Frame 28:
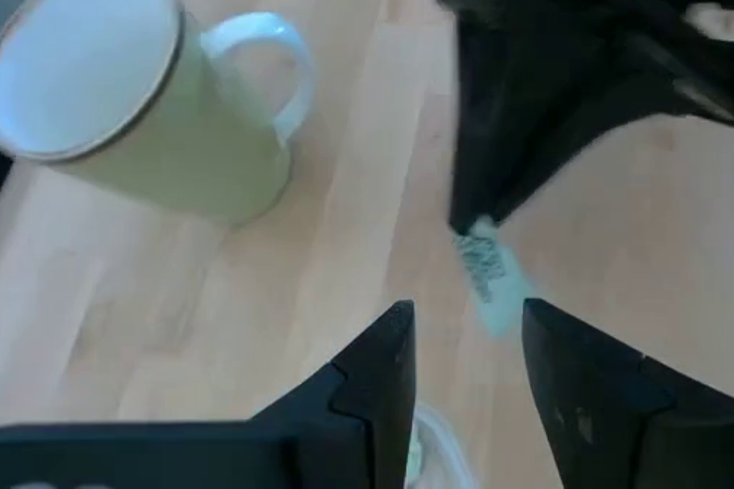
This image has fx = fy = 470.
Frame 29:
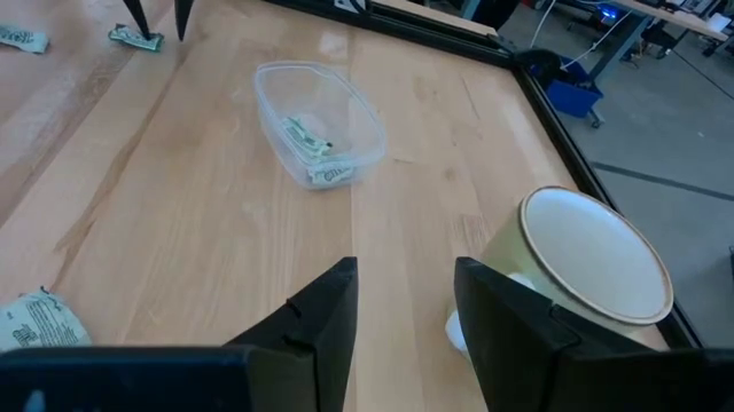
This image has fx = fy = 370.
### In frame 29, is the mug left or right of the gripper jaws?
right

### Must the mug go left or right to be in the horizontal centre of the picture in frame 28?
right

